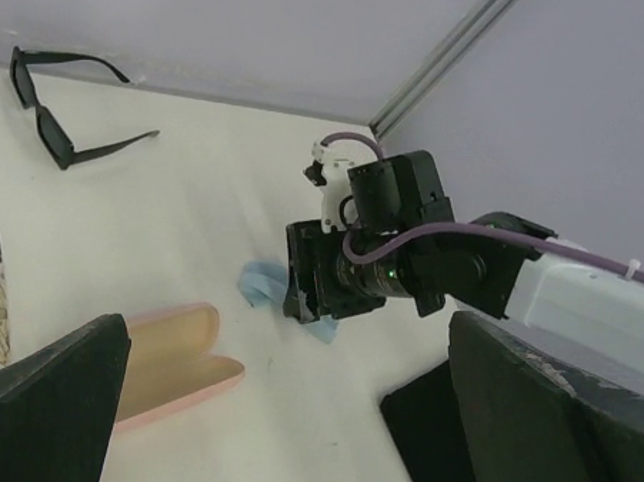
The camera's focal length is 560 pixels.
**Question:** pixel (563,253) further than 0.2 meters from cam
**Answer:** yes

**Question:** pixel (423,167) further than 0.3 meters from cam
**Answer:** yes

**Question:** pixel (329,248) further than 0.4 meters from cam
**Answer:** yes

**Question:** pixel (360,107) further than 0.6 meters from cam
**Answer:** yes

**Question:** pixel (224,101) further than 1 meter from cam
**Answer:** no

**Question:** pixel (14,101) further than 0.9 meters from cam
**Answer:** no

